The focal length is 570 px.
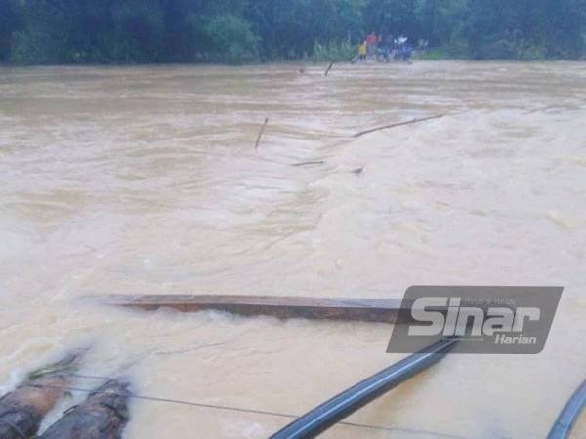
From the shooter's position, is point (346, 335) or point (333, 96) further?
point (333, 96)

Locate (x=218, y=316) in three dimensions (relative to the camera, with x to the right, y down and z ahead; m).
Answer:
(-0.48, 0.62, 3.65)

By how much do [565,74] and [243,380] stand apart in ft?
78.2

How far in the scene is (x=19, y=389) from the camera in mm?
2785

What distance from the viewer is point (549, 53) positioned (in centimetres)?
3453

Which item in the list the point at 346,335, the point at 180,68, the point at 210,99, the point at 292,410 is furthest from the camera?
the point at 180,68

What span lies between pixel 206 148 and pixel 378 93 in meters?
9.17

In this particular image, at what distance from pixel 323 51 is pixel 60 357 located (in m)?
32.2

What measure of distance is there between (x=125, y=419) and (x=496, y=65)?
101 feet

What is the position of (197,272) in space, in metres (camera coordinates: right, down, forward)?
(-0.73, 0.41, 4.38)

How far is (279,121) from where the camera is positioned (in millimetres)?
11641

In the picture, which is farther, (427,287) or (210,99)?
(210,99)

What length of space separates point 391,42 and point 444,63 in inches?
230

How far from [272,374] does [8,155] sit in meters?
7.16

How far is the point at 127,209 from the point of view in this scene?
595 centimetres

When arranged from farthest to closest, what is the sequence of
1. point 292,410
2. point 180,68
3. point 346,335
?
1. point 180,68
2. point 346,335
3. point 292,410

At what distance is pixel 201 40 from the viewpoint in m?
31.6

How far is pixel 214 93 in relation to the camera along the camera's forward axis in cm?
1720

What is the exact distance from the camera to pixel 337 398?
96.6 inches

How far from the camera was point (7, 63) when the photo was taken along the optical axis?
3203cm

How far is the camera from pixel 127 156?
28.0 ft

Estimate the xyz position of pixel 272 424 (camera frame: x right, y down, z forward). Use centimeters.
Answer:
(-10, 96, 269)

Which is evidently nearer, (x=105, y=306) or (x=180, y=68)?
(x=105, y=306)
